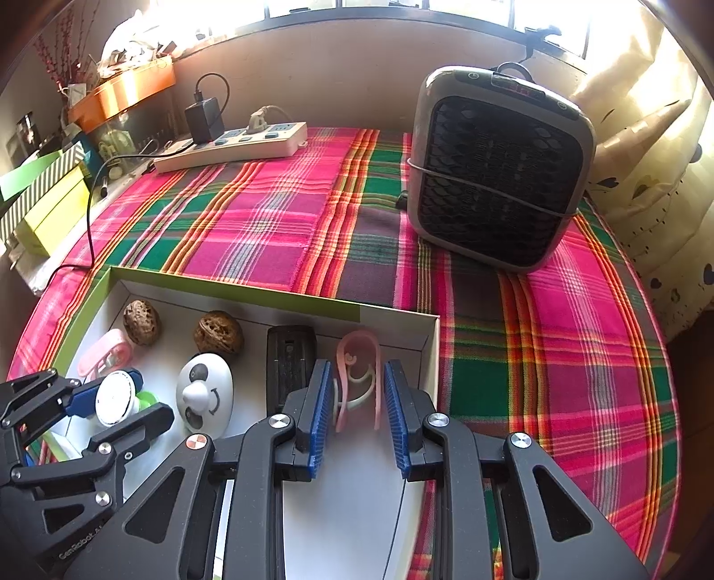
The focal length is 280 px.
From where the picture was taken, the spot at (x=243, y=311) is about 15 cm away.
In the comparison between the spot at (x=307, y=133) and the spot at (x=156, y=326), the closer to the camera is the spot at (x=156, y=326).
From the look of it, the spot at (x=400, y=187) is 26 cm from the camera.
The spot at (x=498, y=158) lies at roughly 13 cm from the camera.
Along the camera's viewing axis, the spot at (x=296, y=108) is 41 cm out.
The camera sees the spot at (x=303, y=204) at a depth of 24 cm.
Taking depth into account, the spot at (x=243, y=311) and the spot at (x=400, y=187) are 19 cm apart.
